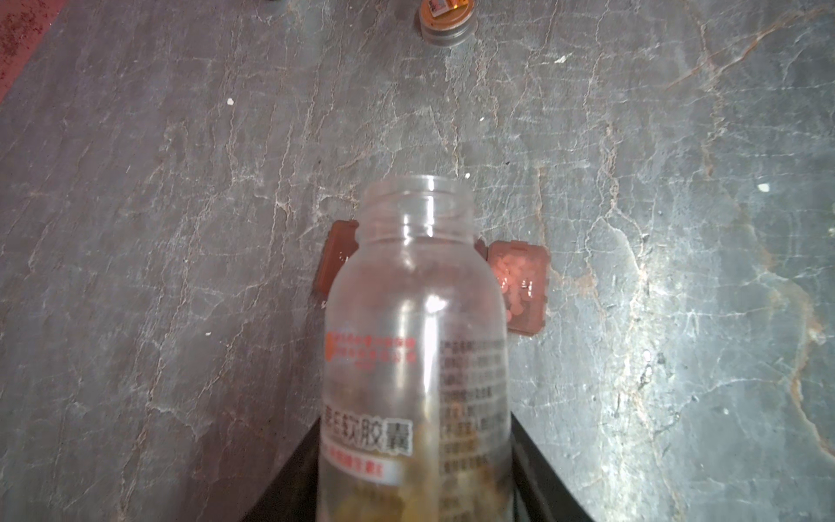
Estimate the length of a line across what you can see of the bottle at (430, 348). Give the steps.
Actual span ≈ 4.4 cm
Endpoints: (324, 348), (506, 348)
Span in pixels = 506 - 324 = 182 px
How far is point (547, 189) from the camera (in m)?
0.169
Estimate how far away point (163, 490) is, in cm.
16.6
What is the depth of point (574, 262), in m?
0.156
